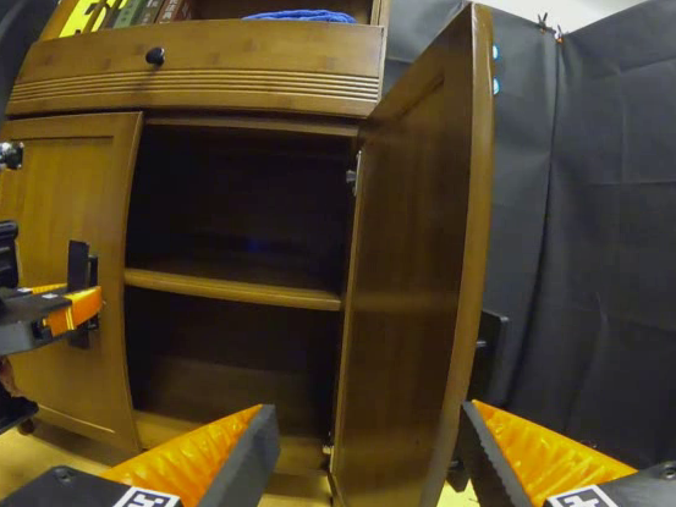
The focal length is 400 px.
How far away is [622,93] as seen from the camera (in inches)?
29.86

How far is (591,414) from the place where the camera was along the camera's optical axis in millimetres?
755

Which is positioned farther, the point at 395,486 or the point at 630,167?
the point at 630,167

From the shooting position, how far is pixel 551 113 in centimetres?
103.9

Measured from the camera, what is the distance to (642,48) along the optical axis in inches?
26.41

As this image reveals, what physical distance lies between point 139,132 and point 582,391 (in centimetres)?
110.3

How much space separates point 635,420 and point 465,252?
2.928 ft

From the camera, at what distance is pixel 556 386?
89.7 cm

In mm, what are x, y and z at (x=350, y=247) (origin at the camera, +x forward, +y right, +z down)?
(410, 13, -7)

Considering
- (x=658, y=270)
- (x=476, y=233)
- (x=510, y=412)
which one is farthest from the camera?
(x=510, y=412)

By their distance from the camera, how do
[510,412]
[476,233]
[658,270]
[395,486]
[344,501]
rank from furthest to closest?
[510,412], [658,270], [344,501], [395,486], [476,233]

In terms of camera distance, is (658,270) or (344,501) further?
(658,270)

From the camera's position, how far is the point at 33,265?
0.406m

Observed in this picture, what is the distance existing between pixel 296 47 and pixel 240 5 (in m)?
0.591

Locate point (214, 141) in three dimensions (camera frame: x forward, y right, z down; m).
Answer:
(0.535, -0.184, -0.184)

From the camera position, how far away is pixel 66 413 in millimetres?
430

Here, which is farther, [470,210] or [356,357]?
[356,357]

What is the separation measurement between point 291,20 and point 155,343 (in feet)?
2.449

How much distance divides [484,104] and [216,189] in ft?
2.296

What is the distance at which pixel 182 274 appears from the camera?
0.499 meters

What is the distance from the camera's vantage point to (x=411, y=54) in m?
1.011

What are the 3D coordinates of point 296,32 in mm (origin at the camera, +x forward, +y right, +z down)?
(407, -56, -304)

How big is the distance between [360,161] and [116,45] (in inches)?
15.23
